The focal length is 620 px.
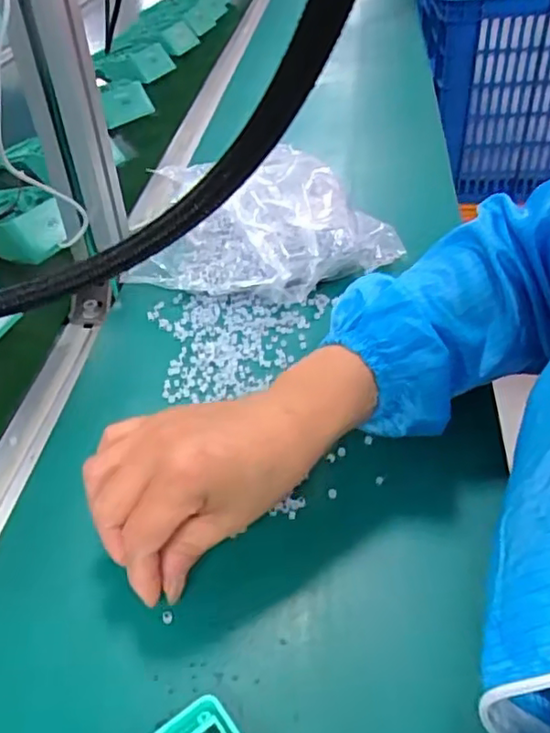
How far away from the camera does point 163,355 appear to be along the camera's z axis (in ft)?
1.569

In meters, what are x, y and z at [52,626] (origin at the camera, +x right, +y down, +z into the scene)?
(-0.116, 0.133, 0.332)

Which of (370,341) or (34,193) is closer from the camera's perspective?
(370,341)

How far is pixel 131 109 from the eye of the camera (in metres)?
0.794

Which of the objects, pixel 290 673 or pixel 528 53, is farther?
pixel 528 53

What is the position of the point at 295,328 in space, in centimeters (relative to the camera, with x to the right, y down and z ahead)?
(1.6, -3.2, 50.2)

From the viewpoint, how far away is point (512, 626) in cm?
23.6

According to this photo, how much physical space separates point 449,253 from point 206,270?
221 mm

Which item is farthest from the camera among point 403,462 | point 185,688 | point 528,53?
point 528,53

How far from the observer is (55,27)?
39.3 cm

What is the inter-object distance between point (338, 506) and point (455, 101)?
0.952 metres

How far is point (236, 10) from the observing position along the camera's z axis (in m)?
1.243

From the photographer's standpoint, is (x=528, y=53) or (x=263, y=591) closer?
(x=263, y=591)

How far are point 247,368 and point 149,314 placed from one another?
106 millimetres

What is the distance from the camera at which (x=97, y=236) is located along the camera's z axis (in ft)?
1.662

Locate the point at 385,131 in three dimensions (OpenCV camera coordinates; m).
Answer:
(0.241, -0.519, 1.328)

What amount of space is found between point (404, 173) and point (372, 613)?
1.263 meters

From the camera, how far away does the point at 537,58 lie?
1043 millimetres

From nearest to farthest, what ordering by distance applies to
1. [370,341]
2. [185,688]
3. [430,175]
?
[185,688], [370,341], [430,175]

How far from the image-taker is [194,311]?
1.689 feet

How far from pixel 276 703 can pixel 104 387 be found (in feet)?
0.748

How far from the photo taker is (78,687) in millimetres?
316

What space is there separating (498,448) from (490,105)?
2.987 feet
